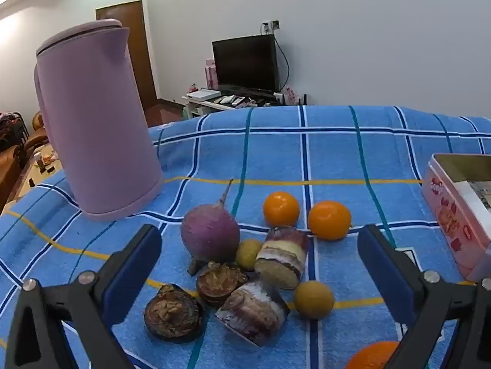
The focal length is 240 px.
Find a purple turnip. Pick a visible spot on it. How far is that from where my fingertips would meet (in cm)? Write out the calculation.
Where the fingertips would meet: pixel (258, 221), depth ≈ 13.1 cm
Purple turnip: pixel (210, 232), depth ≈ 17.2 cm
Forward = object depth - fingertip depth = 17.2 - 13.1 = 4.1 cm
Right of the fingertips ≈ -3.6 cm
Down from the fingertips ≈ 2.1 cm
Distance = √(forward² + right² + down²) = √(4.1² + (-3.6)² + 2.1²) = 5.8 cm
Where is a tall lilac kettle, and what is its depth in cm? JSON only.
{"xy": [85, 85], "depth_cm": 18.9}
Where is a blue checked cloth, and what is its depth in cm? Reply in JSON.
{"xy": [318, 153], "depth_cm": 30.7}
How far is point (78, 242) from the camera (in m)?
0.207
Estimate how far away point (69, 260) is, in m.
0.180
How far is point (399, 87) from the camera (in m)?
1.147
